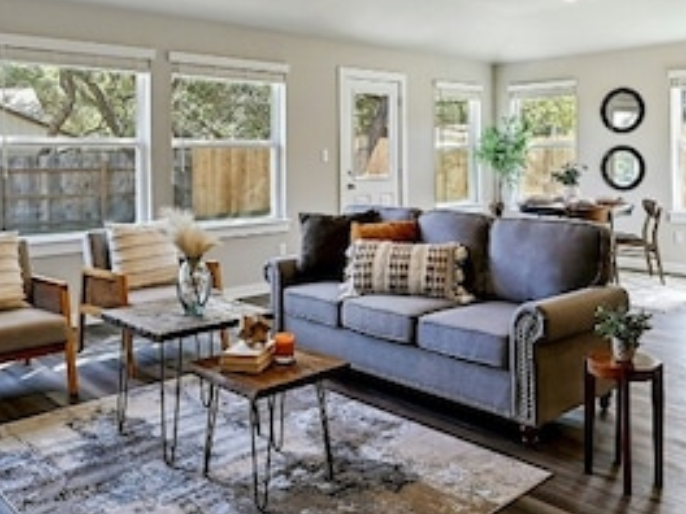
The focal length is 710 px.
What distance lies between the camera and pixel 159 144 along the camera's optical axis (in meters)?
5.92

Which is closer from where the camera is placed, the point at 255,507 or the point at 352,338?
the point at 255,507

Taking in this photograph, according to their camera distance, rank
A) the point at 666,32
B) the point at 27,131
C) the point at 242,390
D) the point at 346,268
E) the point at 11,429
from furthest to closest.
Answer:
1. the point at 666,32
2. the point at 27,131
3. the point at 346,268
4. the point at 11,429
5. the point at 242,390

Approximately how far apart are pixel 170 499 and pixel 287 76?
463 cm

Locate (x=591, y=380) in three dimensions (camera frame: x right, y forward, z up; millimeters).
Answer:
(1041, 3087, -493)

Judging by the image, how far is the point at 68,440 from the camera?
3.54 meters

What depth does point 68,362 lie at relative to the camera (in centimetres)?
409

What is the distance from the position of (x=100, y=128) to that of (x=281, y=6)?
185 cm

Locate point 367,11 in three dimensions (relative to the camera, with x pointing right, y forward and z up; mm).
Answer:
(231, 6380, 2315)

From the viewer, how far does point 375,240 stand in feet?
14.6

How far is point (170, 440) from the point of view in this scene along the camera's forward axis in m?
3.51

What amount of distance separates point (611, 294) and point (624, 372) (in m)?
0.78

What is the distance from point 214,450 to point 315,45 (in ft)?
15.3

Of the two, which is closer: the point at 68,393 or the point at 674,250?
the point at 68,393

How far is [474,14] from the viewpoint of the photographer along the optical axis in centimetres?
689

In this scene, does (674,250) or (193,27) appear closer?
(193,27)

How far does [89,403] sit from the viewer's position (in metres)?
4.01

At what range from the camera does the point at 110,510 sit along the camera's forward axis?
2.89 metres

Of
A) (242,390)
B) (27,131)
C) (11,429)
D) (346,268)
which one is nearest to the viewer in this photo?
(242,390)

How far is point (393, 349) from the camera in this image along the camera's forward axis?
3.93m

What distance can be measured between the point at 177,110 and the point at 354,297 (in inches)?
111

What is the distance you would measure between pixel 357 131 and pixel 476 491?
515cm

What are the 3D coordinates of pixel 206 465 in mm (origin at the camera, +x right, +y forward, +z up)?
(-575, 3194, -854)
